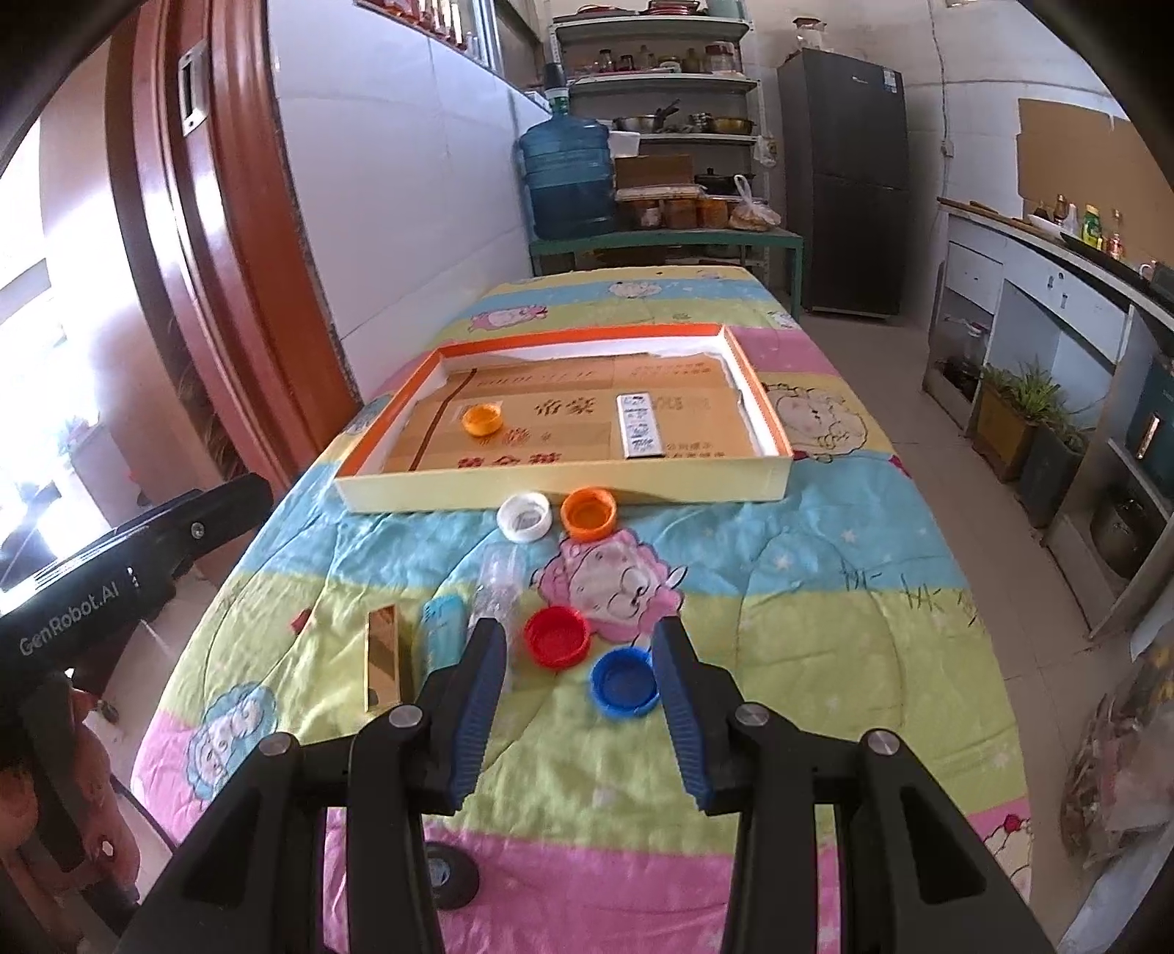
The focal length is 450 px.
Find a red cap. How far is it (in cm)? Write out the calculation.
Location: (557, 636)
Edges: (528, 653), (586, 622)
Size in pixels = √((586 − 528)² + (653 − 622)²) = 66 px
True size ≈ 3.1 cm
Distance from the camera = focal length × true size ÷ size in pixels = 450 × 3.1 ÷ 66 = 21.1 cm
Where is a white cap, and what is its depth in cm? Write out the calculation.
Location: (524, 516)
Edges: (498, 526), (552, 510)
Size in pixels = √((552 − 498)² + (526 − 510)²) = 56 px
True size ≈ 3.4 cm
Distance from the camera = focal length × true size ÷ size in pixels = 450 × 3.4 ÷ 56 = 27.3 cm
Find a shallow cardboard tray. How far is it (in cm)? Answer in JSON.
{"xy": [565, 478], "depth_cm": 26.4}
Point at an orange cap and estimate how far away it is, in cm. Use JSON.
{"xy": [484, 420], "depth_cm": 35.5}
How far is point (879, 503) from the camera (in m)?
0.248
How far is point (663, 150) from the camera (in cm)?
180.5
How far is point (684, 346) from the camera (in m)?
0.422
